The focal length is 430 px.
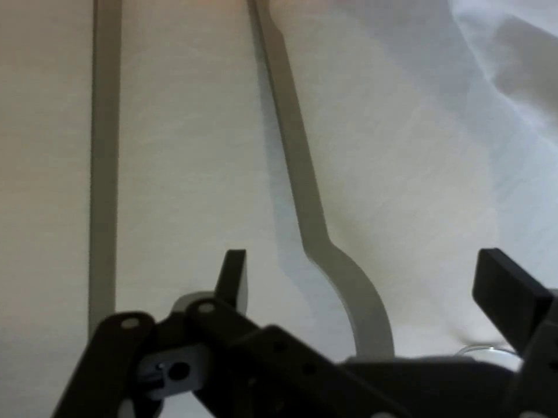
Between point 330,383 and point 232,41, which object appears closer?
point 330,383

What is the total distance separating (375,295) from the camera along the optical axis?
0.738 feet

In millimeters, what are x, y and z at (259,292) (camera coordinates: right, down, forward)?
(-10, 45, 228)

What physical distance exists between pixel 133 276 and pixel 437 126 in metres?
0.17

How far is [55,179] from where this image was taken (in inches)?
7.98

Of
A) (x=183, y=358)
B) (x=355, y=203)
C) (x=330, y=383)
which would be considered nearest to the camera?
(x=330, y=383)

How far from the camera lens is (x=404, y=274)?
0.751ft

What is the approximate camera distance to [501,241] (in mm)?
225

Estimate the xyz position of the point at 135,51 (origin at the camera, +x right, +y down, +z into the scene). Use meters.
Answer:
(-0.063, -0.068, 0.187)

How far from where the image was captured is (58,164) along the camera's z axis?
0.20 m

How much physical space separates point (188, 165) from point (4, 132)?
0.08m

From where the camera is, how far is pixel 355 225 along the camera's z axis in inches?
8.58

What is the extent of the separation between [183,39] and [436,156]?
0.13 m

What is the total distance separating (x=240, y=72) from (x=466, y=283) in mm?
163

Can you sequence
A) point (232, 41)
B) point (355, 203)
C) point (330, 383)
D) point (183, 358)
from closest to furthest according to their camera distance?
1. point (330, 383)
2. point (183, 358)
3. point (232, 41)
4. point (355, 203)

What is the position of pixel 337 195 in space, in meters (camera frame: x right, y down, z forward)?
(0.029, -0.007, 0.212)

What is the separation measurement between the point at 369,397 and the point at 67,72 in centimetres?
18.3

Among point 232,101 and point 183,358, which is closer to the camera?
point 183,358

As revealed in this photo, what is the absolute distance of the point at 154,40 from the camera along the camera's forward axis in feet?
0.61

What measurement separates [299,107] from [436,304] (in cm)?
13.3

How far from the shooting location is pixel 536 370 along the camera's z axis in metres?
0.08

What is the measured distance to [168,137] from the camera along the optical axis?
0.20 m
